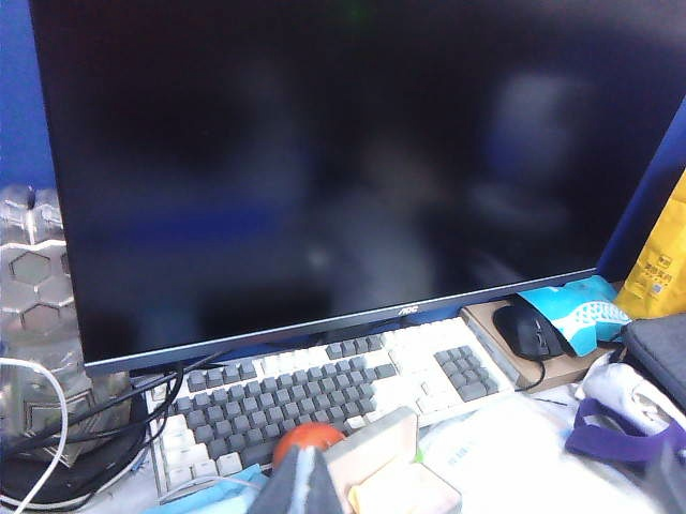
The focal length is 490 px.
L/R offset to the case @ (378, 457): Right: 3.1 cm.
fingertip plane to the case @ (378, 457): 23.9 cm.
